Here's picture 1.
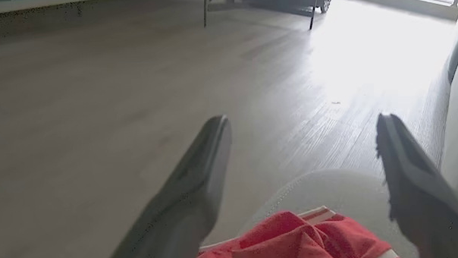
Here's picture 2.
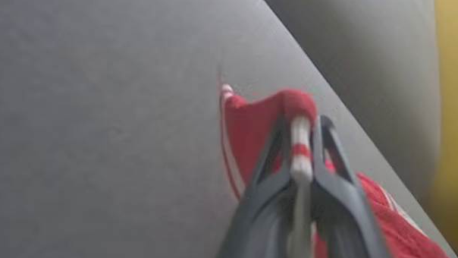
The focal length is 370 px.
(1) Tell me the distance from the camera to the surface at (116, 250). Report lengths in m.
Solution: about 0.19 m
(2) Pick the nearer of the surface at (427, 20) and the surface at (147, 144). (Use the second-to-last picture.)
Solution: the surface at (147, 144)
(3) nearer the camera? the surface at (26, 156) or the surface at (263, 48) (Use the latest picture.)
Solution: the surface at (26, 156)
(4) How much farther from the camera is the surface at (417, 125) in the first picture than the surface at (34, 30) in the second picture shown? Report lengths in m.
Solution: 1.17 m
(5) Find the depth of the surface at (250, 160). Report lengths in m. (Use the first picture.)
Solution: about 1.13 m
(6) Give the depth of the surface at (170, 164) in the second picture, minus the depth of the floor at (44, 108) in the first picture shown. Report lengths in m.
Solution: -1.09 m
